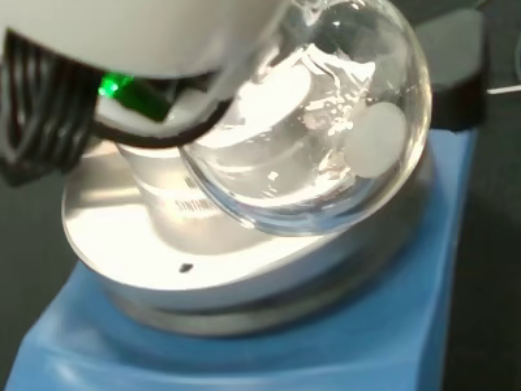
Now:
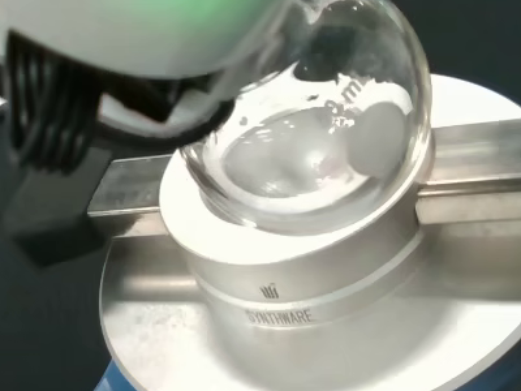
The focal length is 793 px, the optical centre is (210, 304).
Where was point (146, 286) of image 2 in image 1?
[99, 195]
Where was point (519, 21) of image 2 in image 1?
[420, 10]
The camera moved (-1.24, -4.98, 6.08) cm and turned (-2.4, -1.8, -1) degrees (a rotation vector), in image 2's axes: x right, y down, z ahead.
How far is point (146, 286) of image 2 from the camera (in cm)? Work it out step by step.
In image 1: (99, 195)
Lens distortion: small
Without the rotation = (99, 195) rotated by (2.4, 1.8, 1) degrees = (126, 160)
Shift in y = 160 − 286 = -126 px
Pixels from centre = 160 − 304 = -144 px
Depth = (focal length × move down − pixels from centre × move ahead) / shift = (793 × (-4.98) − (-144) × 6.08) / (-126) = (-3949.14 − (-875.52)) / (-126) = -3073.62 / (-126) = 24.4 cm
